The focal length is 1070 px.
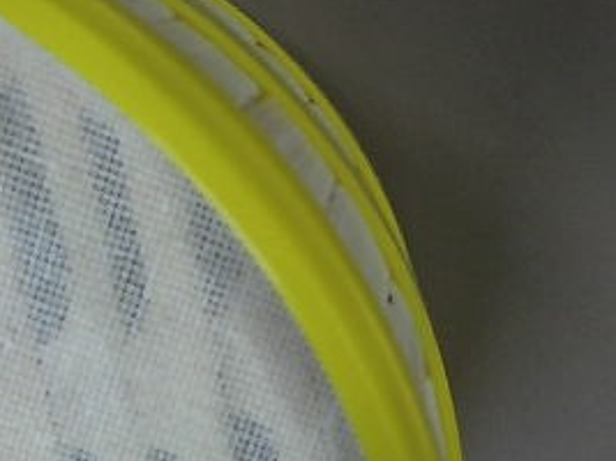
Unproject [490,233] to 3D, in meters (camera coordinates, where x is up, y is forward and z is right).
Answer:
(-0.001, 0.242, 0.041)

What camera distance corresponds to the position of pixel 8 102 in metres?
0.148

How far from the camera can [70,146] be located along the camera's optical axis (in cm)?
14.9

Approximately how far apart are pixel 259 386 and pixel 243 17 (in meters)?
0.104

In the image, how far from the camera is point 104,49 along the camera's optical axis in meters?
0.118

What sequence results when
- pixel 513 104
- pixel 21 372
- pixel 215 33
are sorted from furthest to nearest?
pixel 513 104, pixel 21 372, pixel 215 33

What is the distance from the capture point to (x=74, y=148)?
14.9 cm

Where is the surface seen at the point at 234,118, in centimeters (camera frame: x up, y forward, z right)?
(1.3, 12.0, -0.8)

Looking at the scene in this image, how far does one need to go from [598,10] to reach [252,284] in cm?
11.9

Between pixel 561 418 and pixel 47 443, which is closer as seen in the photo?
pixel 47 443

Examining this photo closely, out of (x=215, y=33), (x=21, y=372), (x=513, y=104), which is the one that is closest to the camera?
(x=215, y=33)

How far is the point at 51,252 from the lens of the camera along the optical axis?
0.514ft

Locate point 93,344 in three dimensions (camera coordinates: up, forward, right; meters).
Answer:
(-0.017, 0.162, -0.032)

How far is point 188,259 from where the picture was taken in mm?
153

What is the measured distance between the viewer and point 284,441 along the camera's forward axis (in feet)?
0.531

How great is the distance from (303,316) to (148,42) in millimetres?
36

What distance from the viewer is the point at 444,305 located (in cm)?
24.6

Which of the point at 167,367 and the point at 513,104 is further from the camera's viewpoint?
the point at 513,104

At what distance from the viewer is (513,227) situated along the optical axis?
0.241m

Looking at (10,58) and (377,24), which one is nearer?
(10,58)

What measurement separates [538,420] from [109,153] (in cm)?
13.9

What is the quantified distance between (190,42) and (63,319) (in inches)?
2.15
